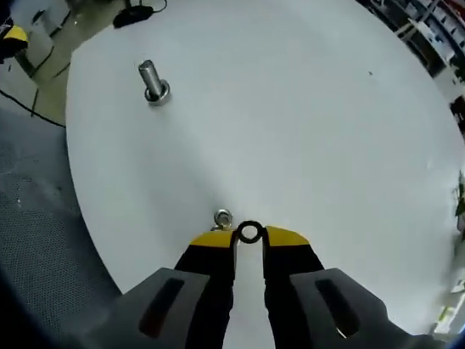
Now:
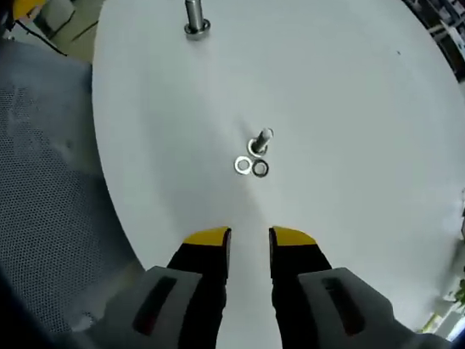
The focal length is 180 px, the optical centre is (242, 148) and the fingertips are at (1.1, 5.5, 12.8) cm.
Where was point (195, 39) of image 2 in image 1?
[157, 105]
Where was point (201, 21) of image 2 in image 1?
[160, 86]
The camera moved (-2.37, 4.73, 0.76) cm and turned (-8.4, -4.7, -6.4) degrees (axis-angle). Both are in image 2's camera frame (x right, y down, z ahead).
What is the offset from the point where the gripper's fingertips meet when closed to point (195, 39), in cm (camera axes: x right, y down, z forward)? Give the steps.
Match in image 1: (157, 105)
Lens distortion: too large to triangulate
Depth ~ 20.9 cm
Right of the camera ~ -6.5 cm
Down from the camera ~ -15.1 cm
From the fingertips = (right, down, depth) - fingertips = (-6.5, -15.1, 20.9) - (1.1, 5.5, 12.8) = (-7.6, -20.6, 8.1) cm
Would closing now pinch that exact spot? no
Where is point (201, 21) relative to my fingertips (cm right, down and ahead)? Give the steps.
Match in image 1: (160, 86)
Lens distortion: too large to triangulate
Depth ~ 18.7 cm
Right of the camera ~ -5.4 cm
Down from the camera ~ -16.6 cm
From the fingertips = (right, down, depth) - fingertips = (-5.4, -16.6, 18.7) - (1.1, 5.5, 12.8) = (-6.5, -22.1, 5.9) cm
Would closing now pinch that exact spot? no
